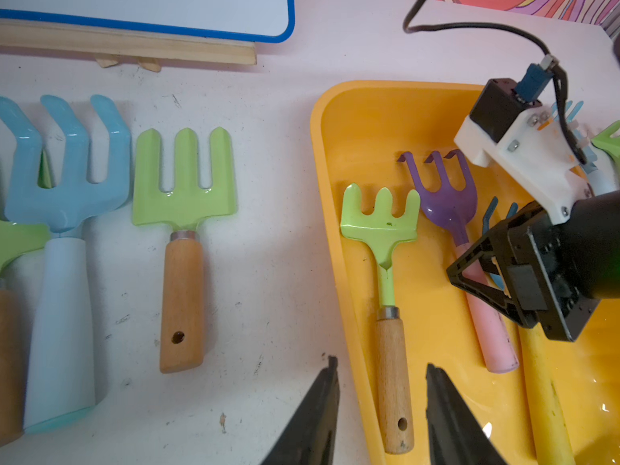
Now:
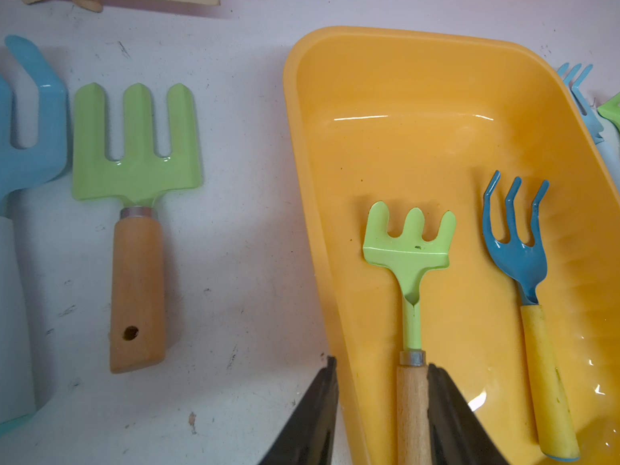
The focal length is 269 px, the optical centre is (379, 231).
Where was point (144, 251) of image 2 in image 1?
[189, 268]
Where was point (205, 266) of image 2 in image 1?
[237, 282]
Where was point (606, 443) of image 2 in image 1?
[612, 460]
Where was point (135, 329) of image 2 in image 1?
[181, 334]
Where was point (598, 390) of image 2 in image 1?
[604, 408]
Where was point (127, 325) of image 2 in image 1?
[175, 330]
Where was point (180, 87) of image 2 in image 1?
[220, 130]
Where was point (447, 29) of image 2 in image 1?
[448, 74]
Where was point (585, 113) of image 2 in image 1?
[578, 144]
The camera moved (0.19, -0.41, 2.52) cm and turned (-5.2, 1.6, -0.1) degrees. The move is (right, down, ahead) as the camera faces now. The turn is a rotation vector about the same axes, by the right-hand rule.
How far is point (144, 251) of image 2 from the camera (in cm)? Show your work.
Same point in image 1: (189, 268)
Lens distortion: small
Corrected for the turn = (189, 268) rotated by (5.2, -1.6, 0.1) degrees = (179, 244)
Disparity in x = 179 - 144 = 35 px
Pixels from centre = 179 - 379 = -200 px
Depth = (focal length · move right - pixels from centre · move ahead) / disparity = (269 · 0.19 - (-200) · 2.52) / 35 = (51.11 - (-504)) / 35 = 555.11 / 35 = 15.9 cm
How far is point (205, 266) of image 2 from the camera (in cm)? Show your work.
Same point in image 1: (237, 282)
Lens distortion: small
Corrected for the turn = (237, 282) rotated by (5.2, -1.6, 0.1) degrees = (229, 257)
Disparity in x = 229 - 205 = 24 px
Pixels from centre = 229 - 379 = -150 px
Depth = (focal length · move right - pixels from centre · move ahead) / disparity = (269 · 0.19 - (-150) · 2.52) / 24 = (51.11 - (-378)) / 24 = 429.11 / 24 = 17.9 cm
